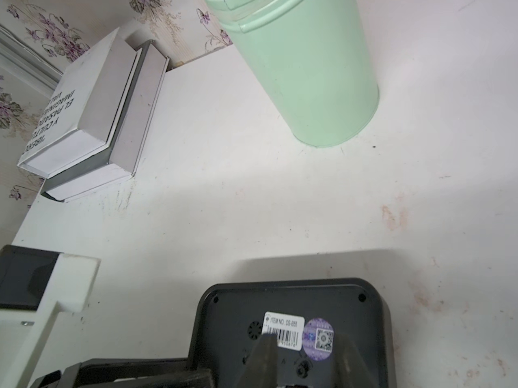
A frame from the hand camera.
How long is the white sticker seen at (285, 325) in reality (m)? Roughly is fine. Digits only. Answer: 0.03
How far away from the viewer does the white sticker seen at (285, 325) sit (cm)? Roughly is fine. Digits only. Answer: 19
